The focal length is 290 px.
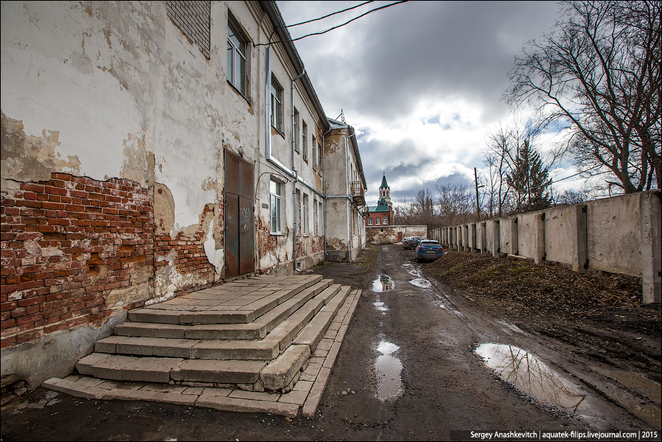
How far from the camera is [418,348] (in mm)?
4508

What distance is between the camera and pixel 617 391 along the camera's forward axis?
297cm

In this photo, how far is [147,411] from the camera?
2.71m

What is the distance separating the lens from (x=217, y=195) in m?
6.12

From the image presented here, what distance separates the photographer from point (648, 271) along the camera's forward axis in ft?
17.0

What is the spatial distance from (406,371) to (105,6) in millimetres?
6137

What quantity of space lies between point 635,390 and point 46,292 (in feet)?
20.4

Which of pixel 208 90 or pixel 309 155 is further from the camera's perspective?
pixel 309 155

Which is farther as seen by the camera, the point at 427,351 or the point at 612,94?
the point at 612,94

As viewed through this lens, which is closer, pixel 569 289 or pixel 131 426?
pixel 131 426

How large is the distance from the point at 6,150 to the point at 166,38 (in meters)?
3.12

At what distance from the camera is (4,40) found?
9.40 ft

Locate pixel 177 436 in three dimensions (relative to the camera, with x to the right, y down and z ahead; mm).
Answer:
(-1254, 1759, 2385)

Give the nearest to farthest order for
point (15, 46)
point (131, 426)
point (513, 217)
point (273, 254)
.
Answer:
point (131, 426) → point (15, 46) → point (273, 254) → point (513, 217)

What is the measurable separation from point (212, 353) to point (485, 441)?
277cm

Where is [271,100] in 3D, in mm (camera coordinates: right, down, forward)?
(-1898, -3808, 9234)

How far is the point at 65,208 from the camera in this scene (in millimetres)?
3334

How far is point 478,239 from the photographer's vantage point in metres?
17.3

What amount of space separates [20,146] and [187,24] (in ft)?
12.6

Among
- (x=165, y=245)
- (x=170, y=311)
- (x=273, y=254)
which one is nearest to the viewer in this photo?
(x=170, y=311)

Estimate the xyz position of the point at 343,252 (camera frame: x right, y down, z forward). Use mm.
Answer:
(726, 1871, 17453)

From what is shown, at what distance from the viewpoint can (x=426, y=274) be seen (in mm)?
13523

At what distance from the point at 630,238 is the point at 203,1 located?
9.80m
